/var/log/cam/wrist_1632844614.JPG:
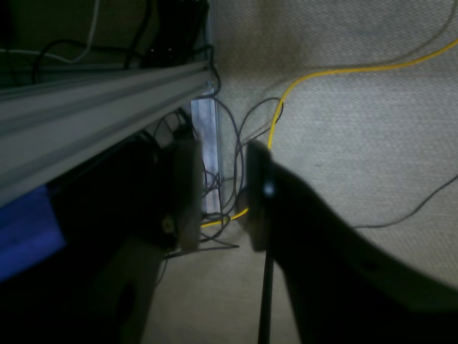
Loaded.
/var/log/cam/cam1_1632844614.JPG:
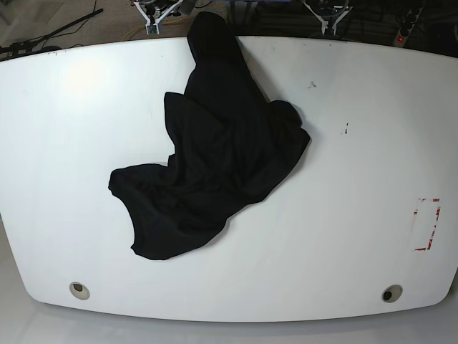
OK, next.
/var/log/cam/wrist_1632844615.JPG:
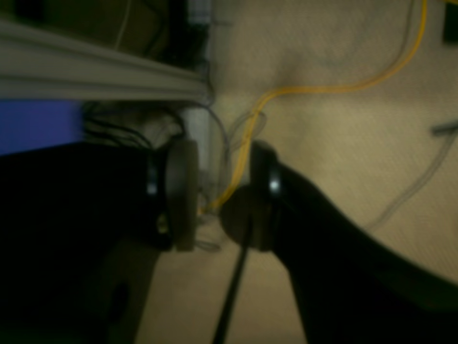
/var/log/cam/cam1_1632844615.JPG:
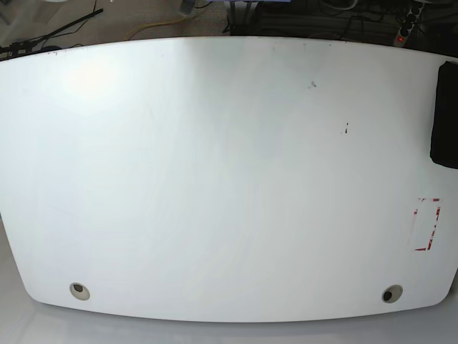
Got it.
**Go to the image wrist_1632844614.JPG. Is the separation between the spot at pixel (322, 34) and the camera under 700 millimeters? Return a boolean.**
True

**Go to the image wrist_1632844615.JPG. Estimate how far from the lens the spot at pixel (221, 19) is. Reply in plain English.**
The spot at pixel (221, 19) has a depth from the camera of 715 millimeters.

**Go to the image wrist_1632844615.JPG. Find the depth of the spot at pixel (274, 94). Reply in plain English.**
Along the camera's viewing axis, the spot at pixel (274, 94) is 735 millimeters out.

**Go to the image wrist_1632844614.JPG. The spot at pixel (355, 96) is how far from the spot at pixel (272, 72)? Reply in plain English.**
The distance from the spot at pixel (272, 72) to the spot at pixel (355, 96) is 195 millimeters.

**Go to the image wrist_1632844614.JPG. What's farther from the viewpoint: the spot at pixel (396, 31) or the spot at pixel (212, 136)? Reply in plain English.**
Comparing the spot at pixel (396, 31) with the spot at pixel (212, 136), the object at greater depth is the spot at pixel (212, 136).

